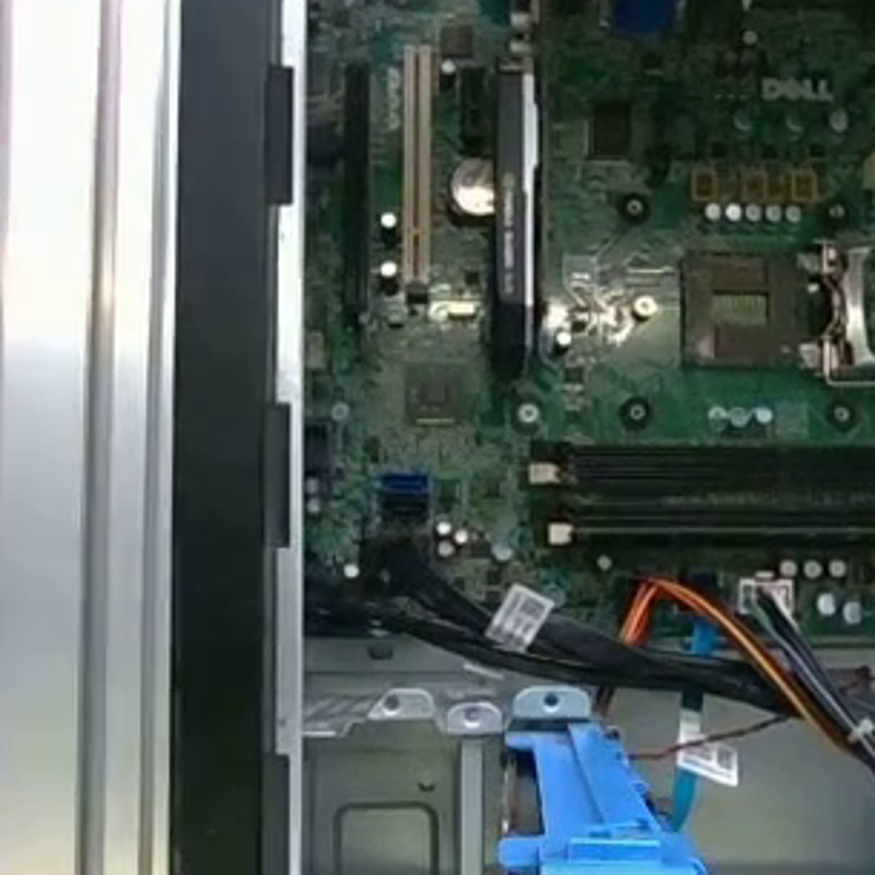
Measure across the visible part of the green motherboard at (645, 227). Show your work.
True size ~ 20.0 cm
Edge pixels: (634, 577), (652, 35)
Size in the image = sqrt((652 - 634)**2 + (577 - 35)**2) = 542 px
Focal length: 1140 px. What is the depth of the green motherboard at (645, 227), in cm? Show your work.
Distance from the camera = focal length * true size / size in the image = 1140 * 20.0 / 542 = 42.1 cm
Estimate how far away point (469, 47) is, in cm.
40.9
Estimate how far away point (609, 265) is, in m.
0.410
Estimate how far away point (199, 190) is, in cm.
24.4
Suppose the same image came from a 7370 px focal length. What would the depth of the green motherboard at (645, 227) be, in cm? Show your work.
Distance from the camera = focal length * true size / size in the image = 7370 * 20.0 / 542 = 272.0 cm
